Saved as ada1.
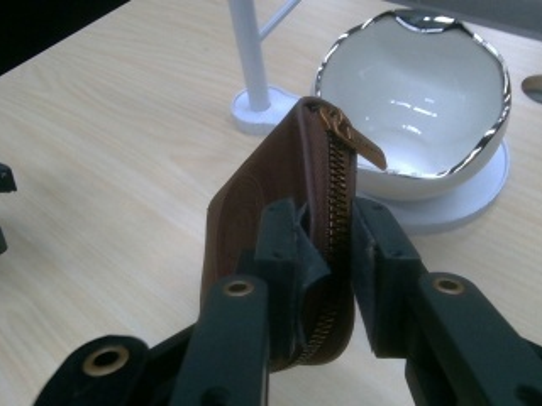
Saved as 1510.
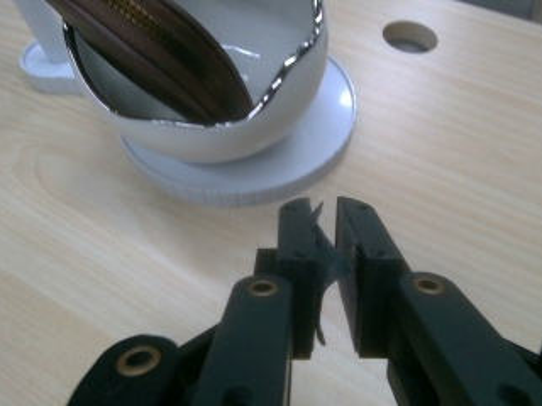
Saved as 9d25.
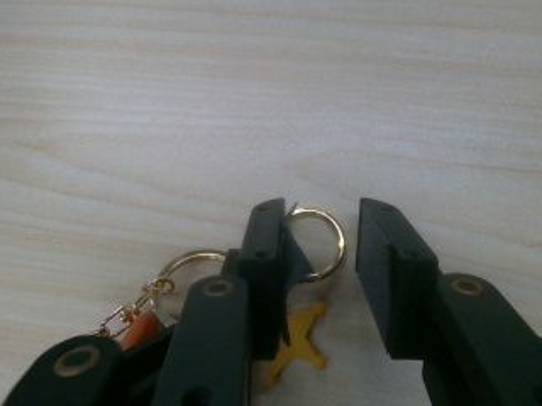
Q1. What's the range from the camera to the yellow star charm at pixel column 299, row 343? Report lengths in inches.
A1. About 4.6 in.

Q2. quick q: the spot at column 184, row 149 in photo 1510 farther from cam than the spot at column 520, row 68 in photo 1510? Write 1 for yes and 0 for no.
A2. 0

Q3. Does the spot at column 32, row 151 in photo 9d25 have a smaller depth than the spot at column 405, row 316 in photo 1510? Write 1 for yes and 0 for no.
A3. 0

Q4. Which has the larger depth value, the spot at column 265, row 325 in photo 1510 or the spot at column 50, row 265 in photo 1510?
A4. The spot at column 50, row 265 in photo 1510.

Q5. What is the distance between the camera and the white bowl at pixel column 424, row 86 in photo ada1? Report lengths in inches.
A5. About 11.4 in.

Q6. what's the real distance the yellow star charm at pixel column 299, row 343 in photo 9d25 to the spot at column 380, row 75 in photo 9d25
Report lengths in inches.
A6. About 3.6 in.

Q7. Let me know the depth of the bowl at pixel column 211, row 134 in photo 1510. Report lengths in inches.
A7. About 6.8 in.

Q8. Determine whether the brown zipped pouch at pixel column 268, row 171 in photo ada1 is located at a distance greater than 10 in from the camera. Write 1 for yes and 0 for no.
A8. 0

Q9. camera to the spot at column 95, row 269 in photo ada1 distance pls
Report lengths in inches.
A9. About 11.5 in.

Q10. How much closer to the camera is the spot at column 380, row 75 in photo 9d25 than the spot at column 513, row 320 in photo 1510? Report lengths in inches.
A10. 2.7 in.

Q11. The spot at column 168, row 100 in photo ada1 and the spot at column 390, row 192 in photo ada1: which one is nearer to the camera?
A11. The spot at column 390, row 192 in photo ada1.

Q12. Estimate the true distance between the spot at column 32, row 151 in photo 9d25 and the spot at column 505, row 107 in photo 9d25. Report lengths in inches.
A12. About 6.4 in.

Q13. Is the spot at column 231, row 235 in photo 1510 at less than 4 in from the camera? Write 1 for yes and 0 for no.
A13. 0

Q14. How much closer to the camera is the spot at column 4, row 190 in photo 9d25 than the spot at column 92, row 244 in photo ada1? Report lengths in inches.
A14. 6.6 in.

